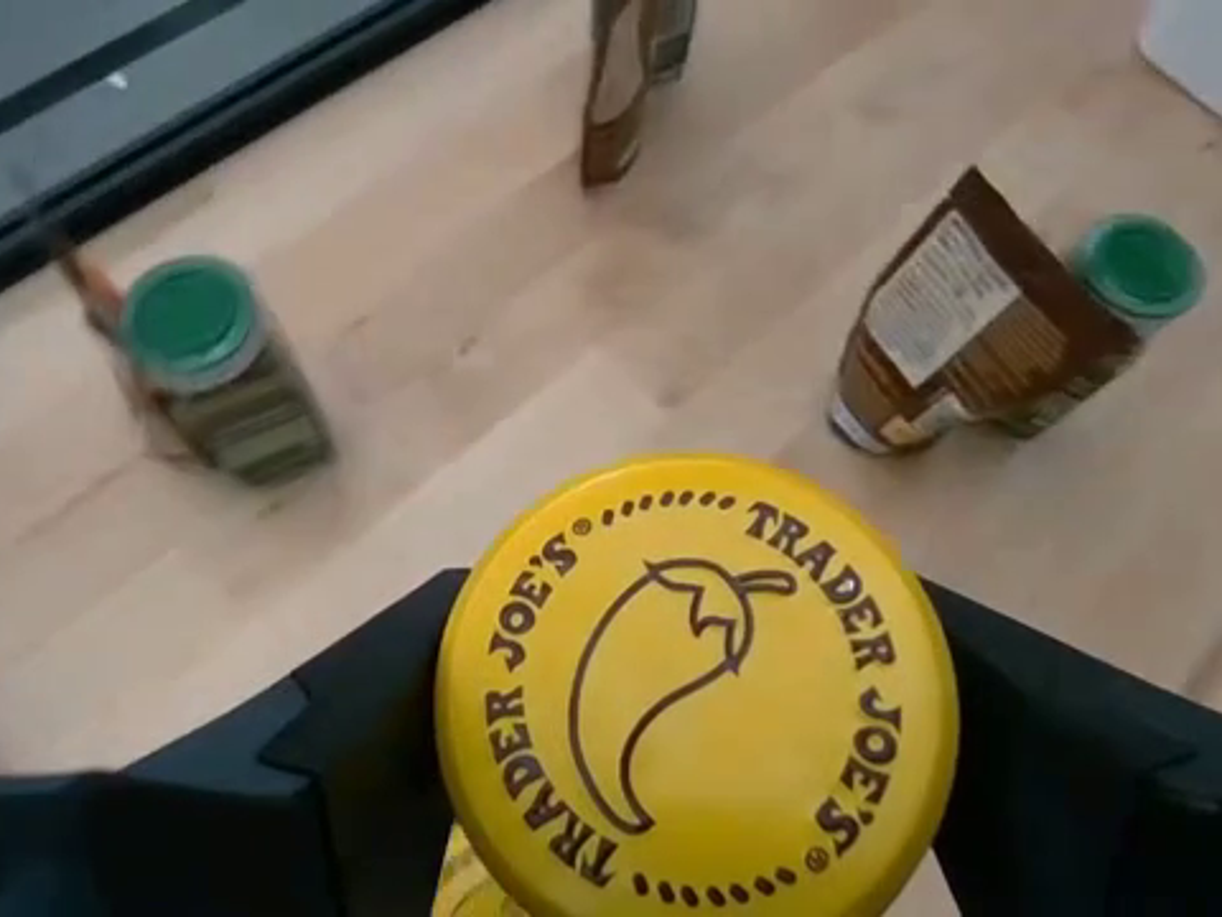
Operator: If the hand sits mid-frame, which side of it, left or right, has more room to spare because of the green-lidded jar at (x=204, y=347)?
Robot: right
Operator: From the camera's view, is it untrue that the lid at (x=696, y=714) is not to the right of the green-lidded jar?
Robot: yes
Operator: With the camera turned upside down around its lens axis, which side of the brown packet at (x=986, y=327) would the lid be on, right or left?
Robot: right
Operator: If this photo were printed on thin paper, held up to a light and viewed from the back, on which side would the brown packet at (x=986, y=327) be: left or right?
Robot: left
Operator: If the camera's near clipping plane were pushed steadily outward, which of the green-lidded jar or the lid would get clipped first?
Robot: the lid
